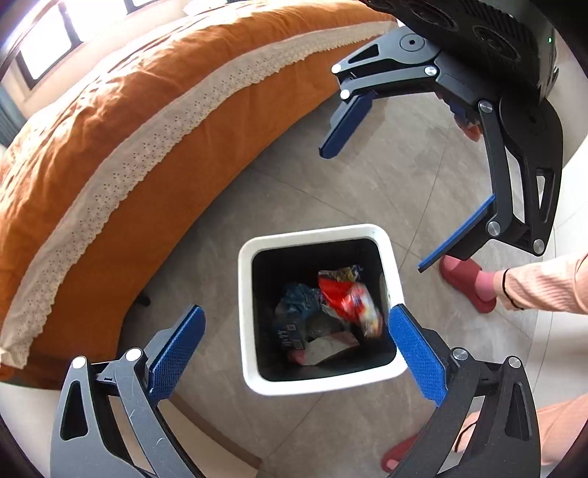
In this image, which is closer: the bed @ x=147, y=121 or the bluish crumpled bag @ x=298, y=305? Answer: bed
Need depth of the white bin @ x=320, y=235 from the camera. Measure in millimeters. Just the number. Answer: 303
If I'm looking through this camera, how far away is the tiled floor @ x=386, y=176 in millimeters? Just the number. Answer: 700
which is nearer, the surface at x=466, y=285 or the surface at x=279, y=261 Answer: surface at x=279, y=261
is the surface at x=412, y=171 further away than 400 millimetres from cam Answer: Yes.
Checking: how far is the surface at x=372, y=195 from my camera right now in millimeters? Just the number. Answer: 672
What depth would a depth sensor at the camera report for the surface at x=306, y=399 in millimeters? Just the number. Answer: 457
